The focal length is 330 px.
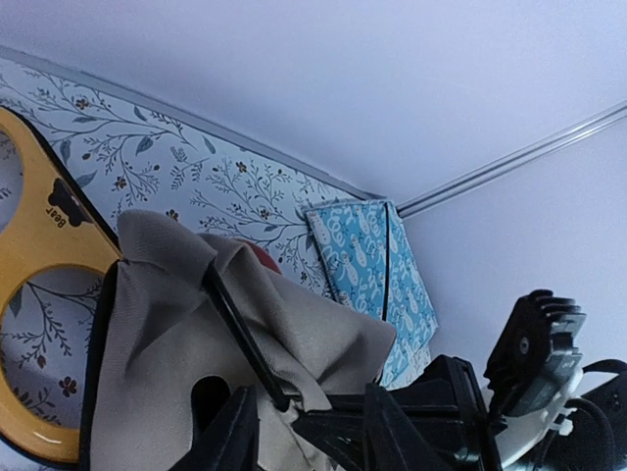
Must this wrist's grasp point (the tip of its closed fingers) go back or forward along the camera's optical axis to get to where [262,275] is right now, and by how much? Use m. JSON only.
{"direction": "forward", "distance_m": 0.038}

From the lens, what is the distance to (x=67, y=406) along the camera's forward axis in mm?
203

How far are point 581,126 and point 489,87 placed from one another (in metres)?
0.332

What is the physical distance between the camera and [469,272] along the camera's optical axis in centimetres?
73.6

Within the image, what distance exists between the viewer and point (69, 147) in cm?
28.0

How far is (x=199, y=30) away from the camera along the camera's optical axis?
32.4 cm

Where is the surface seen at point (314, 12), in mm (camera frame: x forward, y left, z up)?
(329, -5, 252)

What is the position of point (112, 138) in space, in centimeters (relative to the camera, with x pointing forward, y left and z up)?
(32.3, 22.5, 10.4)

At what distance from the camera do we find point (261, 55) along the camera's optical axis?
1.237 ft

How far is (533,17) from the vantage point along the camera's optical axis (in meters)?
0.331

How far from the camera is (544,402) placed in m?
0.106

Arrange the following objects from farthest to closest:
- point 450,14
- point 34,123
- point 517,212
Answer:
point 517,212 > point 450,14 > point 34,123

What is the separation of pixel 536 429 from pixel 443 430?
0.062 meters

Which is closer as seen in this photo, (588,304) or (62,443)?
(62,443)

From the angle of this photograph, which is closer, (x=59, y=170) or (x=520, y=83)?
(x=59, y=170)

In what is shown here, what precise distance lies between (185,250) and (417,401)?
0.130 m

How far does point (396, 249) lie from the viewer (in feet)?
2.346

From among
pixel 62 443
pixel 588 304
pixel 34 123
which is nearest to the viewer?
pixel 62 443

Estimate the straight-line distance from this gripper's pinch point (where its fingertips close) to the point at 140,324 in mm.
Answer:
64

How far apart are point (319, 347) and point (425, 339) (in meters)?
0.611

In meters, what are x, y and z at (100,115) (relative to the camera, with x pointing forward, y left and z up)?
(0.318, 0.243, 0.134)

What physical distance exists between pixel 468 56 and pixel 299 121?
0.283 m

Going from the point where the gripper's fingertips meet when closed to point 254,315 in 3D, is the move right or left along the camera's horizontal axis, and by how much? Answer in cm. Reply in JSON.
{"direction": "left", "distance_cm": 2.4}

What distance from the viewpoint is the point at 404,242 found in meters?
0.757

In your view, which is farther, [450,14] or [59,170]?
[450,14]

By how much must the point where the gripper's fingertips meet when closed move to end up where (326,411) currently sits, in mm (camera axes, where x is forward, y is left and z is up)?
(46, -7, -32)
